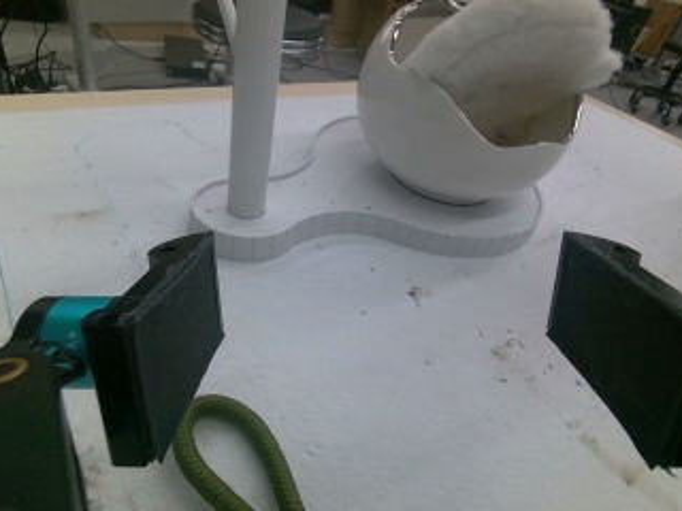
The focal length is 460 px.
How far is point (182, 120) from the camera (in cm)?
33.8
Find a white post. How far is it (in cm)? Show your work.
Location: (246, 84)
Edges: (233, 106), (273, 110)
Apparent size = √((273 - 233)² + (110 - 106)²) = 40 px
Actual size ≈ 1.8 cm
Distance from the camera = focal length × actual size / apparent size = 460 × 1.8 / 40 = 20.7 cm
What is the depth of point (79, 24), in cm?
148.3
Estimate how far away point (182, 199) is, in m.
0.26
